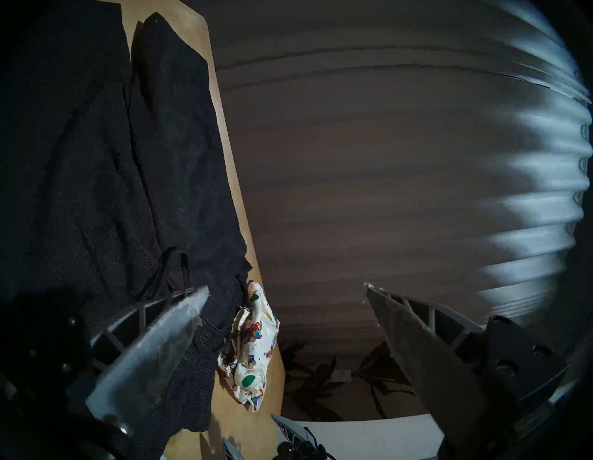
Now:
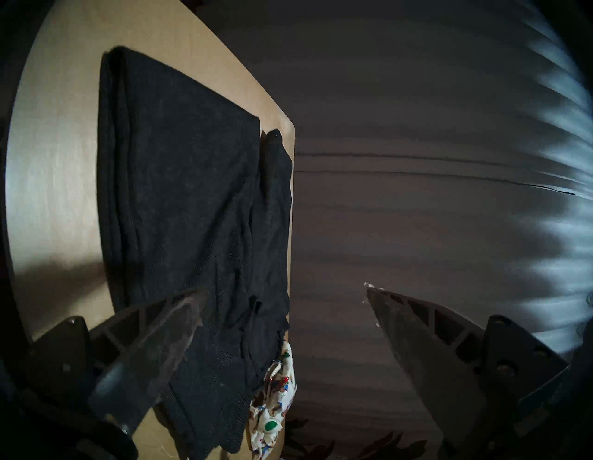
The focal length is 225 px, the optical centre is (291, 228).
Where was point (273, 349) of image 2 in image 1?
[236, 296]
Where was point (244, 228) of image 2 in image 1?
[119, 158]
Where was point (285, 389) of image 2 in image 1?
[257, 336]
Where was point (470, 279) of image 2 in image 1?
[447, 181]
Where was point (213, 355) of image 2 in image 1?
hidden
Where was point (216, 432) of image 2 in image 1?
[165, 420]
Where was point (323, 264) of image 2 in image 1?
[291, 190]
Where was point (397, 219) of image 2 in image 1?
[363, 125]
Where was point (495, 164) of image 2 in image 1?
[464, 53]
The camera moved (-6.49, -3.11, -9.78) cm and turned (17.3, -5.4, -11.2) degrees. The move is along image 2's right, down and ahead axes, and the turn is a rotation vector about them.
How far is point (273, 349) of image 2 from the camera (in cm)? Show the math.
In image 1: (236, 296)
Lens distortion: small
Without the rotation = (236, 296) rotated by (-17.3, 5.4, 11.2) degrees = (231, 365)
Parallax in x = 231 − 273 = -42 px
Pixels from centre = 231 − 291 = -60 px
Depth = (focal length × move right − pixels from centre × move ahead) ÷ parallax = (225 × (-6.49) − (-60) × (-9.78)) ÷ (-42) = (-1460.25 − 586.8) ÷ (-42) = -2047.05 ÷ (-42) = 48.7 cm
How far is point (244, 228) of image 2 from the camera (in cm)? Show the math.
In image 1: (119, 158)
Lens distortion: too large to triangulate
Estimated depth ≈ 31.9 cm
